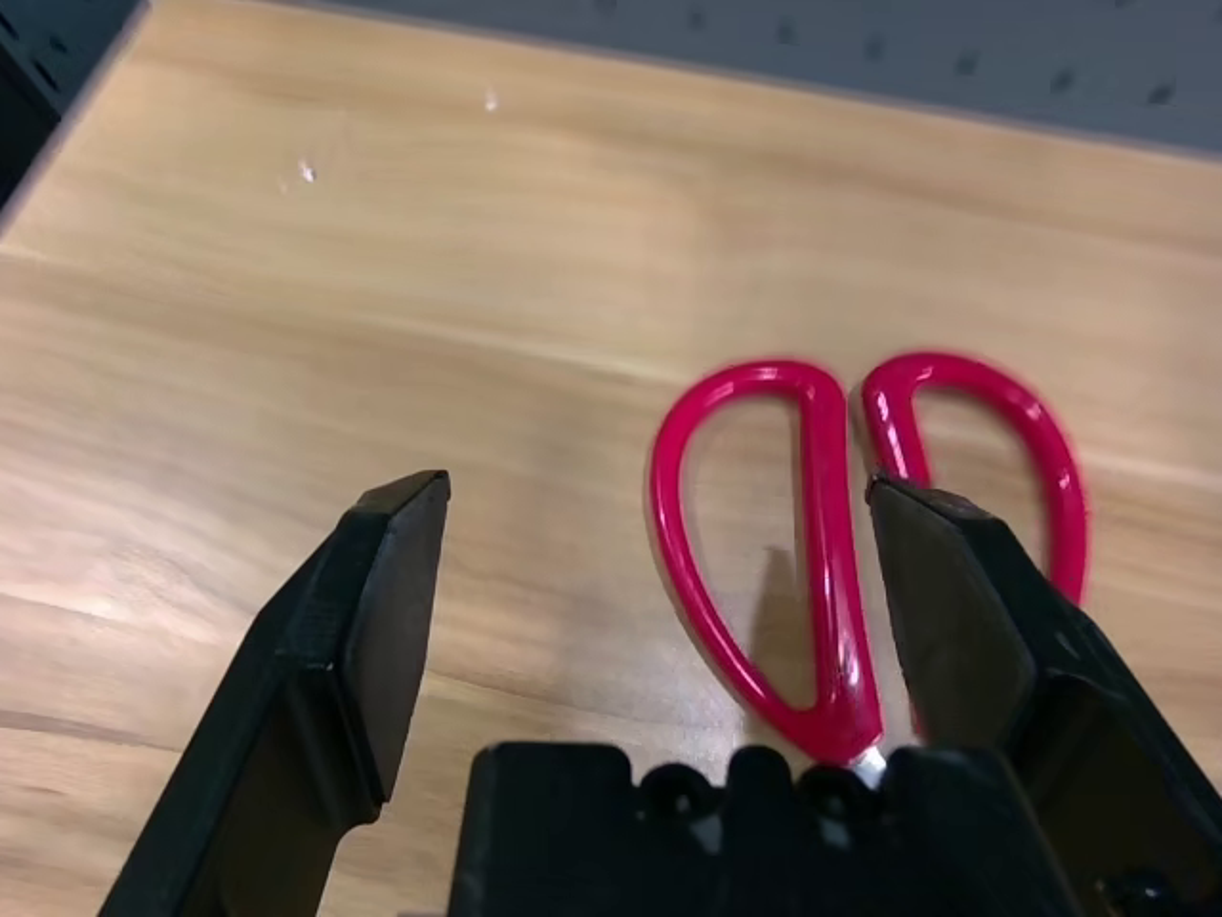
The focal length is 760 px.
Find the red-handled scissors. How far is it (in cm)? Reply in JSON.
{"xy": [837, 730], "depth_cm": 13.4}
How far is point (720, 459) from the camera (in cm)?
16.0
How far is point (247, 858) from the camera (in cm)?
6.6
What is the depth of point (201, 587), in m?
0.15
